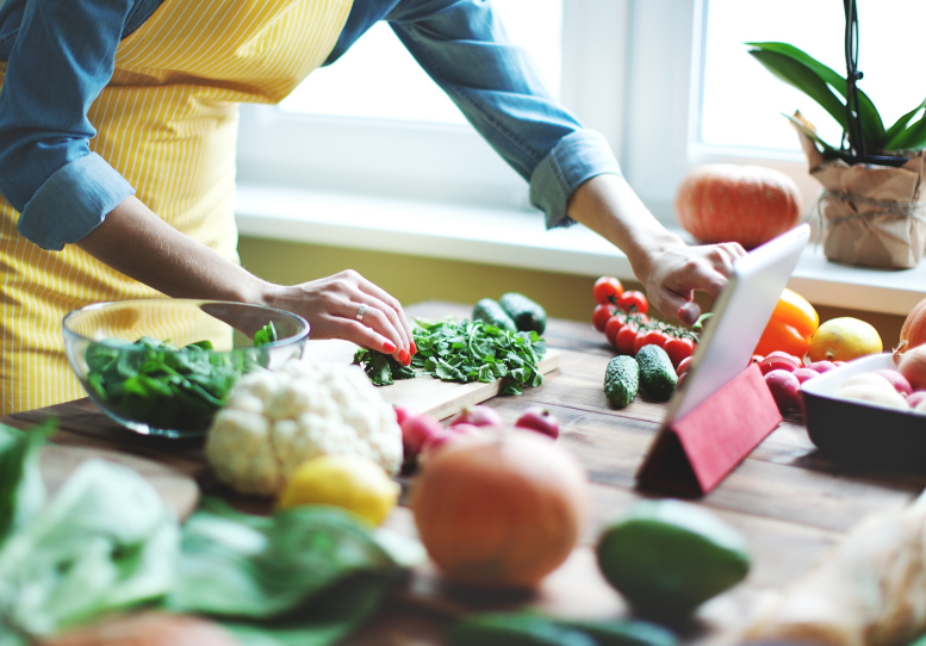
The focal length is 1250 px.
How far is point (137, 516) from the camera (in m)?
0.799
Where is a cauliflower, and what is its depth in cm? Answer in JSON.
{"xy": [299, 424], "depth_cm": 92.8}
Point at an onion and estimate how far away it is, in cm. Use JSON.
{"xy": [501, 508], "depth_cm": 79.2}
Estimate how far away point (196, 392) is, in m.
1.003
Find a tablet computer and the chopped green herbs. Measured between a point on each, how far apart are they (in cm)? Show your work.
Tablet computer: at (739, 320), depth ≈ 98.1 cm
Chopped green herbs: at (464, 355), depth ≈ 128.7 cm
Offset across the image ≈ 21.8 cm
Depth offset = 128.7 − 98.1 = 30.6 cm
Total distance = √(offset across the image² + depth offset²) = √(21.8² + 30.6²) = 37.6 cm
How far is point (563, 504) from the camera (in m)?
0.805
